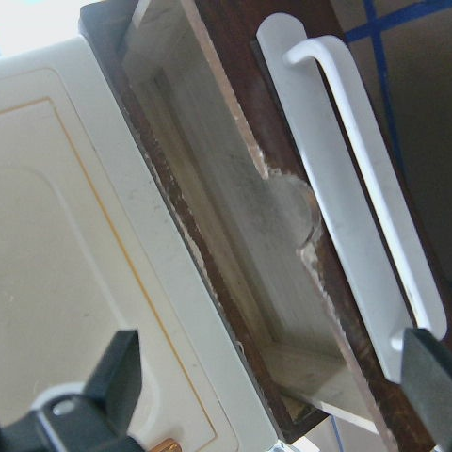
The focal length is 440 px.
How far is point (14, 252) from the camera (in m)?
0.270
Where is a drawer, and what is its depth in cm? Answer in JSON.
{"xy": [282, 330], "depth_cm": 41.4}
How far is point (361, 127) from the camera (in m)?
0.193
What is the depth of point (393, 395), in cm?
23.4
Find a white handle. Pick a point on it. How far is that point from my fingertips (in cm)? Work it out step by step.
Where the fingertips would meet: pixel (269, 331), depth ≈ 15.9 cm
White handle: pixel (288, 52), depth ≈ 21.1 cm
Forward = object depth - fingertip depth = 21.1 - 15.9 = 5.2 cm
Right of the fingertips ≈ 1.3 cm
Down from the fingertips ≈ -12.1 cm
Straight-line distance = sqrt(forward^2 + right^2 + down^2) = sqrt(5.2^2 + 1.3^2 + (-12.1)^2) = 13.2 cm
